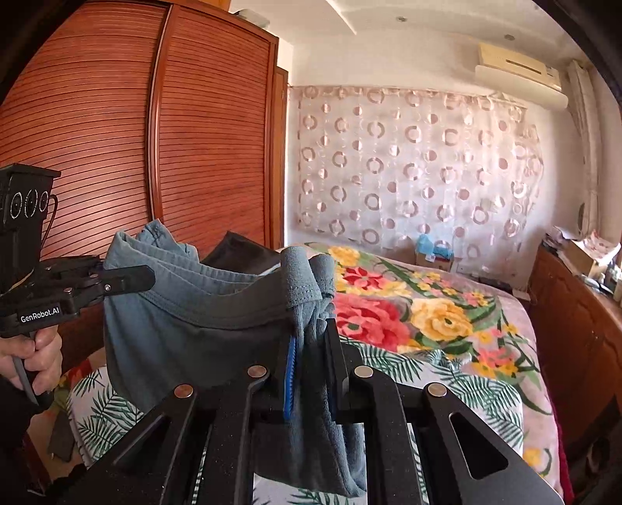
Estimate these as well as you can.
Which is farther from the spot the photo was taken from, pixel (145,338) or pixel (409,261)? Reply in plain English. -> Of the pair pixel (145,338) and pixel (409,261), the one farther out is pixel (409,261).
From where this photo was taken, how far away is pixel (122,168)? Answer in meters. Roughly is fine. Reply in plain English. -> From where the picture was taken, pixel (122,168) is about 0.60m away.
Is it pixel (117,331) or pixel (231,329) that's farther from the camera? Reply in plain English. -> Depth comparison of pixel (117,331) and pixel (231,329): the farther is pixel (117,331).
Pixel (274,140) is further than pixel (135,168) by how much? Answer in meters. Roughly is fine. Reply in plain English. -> How much farther pixel (274,140) is than pixel (135,168) from the camera: 0.63m.
